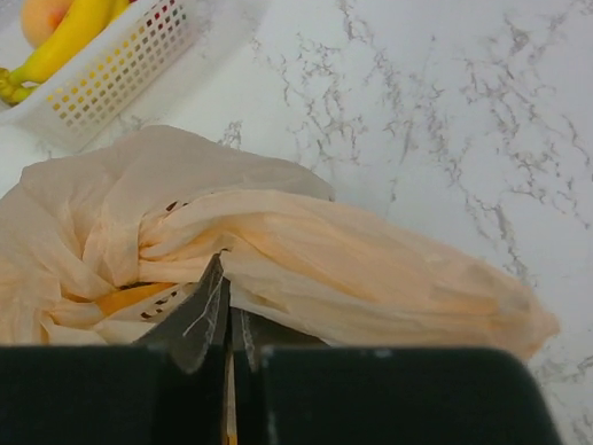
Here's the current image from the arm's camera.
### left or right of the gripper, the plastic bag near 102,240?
The plastic bag near 102,240? left.

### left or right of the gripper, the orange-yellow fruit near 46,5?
The orange-yellow fruit near 46,5? left.

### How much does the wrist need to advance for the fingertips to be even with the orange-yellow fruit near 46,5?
The orange-yellow fruit near 46,5: 0.371 m.

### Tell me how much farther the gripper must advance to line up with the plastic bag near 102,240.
About 0.023 m.

